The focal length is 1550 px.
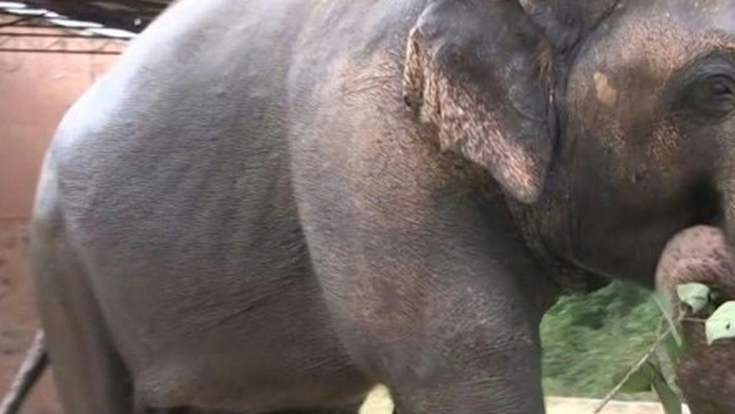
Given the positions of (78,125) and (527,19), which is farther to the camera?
(78,125)

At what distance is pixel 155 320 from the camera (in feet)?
10.2

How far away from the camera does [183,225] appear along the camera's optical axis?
3.00 m

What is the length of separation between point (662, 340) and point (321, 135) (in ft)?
2.24

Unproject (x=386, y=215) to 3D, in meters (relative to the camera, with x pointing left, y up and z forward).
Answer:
(-0.03, -0.01, 2.42)

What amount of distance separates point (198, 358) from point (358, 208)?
28.7 inches

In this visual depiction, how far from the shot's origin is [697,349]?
221 cm

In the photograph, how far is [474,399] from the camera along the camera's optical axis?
2.31 meters

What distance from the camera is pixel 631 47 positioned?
7.41 ft

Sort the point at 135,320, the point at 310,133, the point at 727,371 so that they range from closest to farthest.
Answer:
the point at 727,371 < the point at 310,133 < the point at 135,320

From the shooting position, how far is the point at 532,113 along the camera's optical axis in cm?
232

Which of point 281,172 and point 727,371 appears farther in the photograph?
point 281,172

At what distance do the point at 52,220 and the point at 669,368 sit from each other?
5.14ft

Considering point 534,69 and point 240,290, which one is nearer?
point 534,69

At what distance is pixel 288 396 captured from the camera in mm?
2937

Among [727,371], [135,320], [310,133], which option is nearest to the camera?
[727,371]

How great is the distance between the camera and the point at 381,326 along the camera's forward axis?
2437 millimetres

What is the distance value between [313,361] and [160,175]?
55 centimetres

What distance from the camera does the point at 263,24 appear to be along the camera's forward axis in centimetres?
299

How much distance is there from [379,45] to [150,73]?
81 cm

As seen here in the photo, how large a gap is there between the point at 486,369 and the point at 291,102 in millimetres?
683

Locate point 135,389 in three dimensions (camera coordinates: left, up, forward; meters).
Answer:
(0.51, -0.40, 3.40)

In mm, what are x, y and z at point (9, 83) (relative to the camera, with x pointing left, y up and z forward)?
(2611, 896, 11347)
